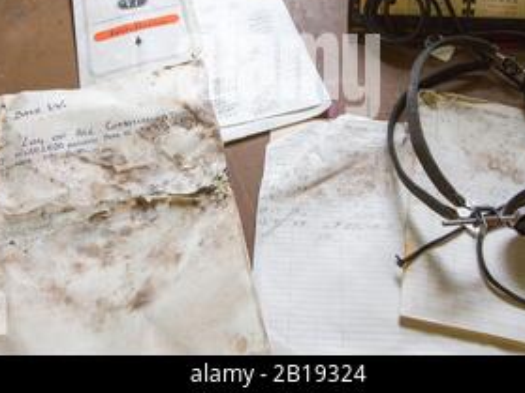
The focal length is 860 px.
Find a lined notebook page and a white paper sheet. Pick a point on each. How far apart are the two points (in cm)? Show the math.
Lined notebook page: pixel (514, 260), depth ≈ 69.4 cm
White paper sheet: pixel (335, 245), depth ≈ 71.6 cm
Gap in the image plane ≈ 14.3 cm
Depth gap = 71.6 - 69.4 = 2.2 cm
Straight-line distance = √(gap in the image plane² + depth gap²) = √(14.3² + 2.2²) = 14.5 cm
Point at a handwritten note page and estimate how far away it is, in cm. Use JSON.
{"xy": [108, 226], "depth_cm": 71.9}
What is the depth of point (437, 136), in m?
0.777
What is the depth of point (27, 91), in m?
0.825
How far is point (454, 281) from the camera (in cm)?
68.7
